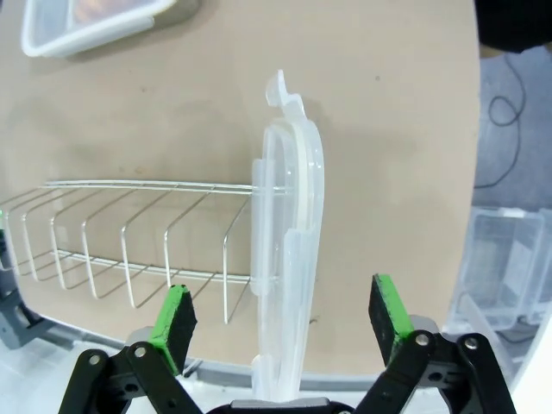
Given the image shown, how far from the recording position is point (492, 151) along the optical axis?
1.00 metres

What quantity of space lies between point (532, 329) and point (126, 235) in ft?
5.74

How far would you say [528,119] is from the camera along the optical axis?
92.8cm

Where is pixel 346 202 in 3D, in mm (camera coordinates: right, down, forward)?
(61, -10, 268)

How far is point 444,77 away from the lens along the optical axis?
0.732 ft

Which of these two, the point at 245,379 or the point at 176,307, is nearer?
the point at 176,307

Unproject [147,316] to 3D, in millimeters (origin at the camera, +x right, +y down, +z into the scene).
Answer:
(-152, 122, 338)

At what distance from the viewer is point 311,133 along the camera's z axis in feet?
0.37

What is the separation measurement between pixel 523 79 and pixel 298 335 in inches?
54.16

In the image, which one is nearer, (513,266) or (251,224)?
(251,224)

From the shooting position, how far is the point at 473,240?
106.3cm

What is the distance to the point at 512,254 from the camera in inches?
41.24

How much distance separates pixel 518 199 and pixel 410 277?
1.16 metres

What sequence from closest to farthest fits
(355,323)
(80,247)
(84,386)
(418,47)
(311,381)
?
(84,386), (418,47), (355,323), (80,247), (311,381)

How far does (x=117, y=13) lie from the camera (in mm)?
239

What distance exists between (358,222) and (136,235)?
22.3cm

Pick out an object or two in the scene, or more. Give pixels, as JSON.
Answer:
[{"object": "spare clear lid", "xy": [289, 251]}, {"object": "wire rack", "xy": [129, 251]}]

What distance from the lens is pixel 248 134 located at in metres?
0.26
